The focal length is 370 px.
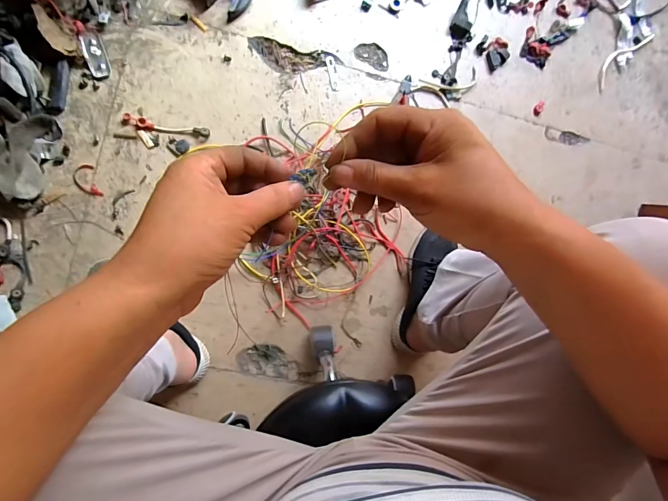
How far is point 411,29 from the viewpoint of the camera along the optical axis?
2.392ft

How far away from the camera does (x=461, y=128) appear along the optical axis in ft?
0.696

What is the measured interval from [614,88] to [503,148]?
292 mm

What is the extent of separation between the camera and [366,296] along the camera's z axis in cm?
69.5

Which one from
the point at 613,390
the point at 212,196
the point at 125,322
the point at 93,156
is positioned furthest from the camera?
the point at 93,156

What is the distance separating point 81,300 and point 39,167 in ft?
1.883

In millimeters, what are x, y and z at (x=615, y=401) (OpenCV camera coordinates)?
(184, 99, 243)

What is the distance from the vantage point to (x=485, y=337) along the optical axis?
1.230 ft

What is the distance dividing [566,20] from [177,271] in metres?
0.953

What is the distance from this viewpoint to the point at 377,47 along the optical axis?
71.5 cm

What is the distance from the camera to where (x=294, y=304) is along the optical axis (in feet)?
2.192

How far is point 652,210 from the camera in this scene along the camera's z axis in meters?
0.757

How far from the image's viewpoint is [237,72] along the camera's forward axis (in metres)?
0.668

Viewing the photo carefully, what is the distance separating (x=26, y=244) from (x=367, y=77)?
66.5cm

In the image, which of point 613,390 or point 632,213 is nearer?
point 613,390

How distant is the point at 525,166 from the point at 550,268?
0.640m

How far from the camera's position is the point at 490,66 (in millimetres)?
750

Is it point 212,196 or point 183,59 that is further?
point 183,59

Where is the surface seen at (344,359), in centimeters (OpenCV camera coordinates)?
(1.9, 20.3, 68.2)

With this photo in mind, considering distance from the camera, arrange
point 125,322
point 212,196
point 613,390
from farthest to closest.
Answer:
1. point 613,390
2. point 212,196
3. point 125,322

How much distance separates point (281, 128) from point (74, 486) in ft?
1.928

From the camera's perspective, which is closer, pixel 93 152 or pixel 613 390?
pixel 613 390

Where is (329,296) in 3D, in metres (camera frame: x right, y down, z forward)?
(-0.009, 0.084, 0.671)
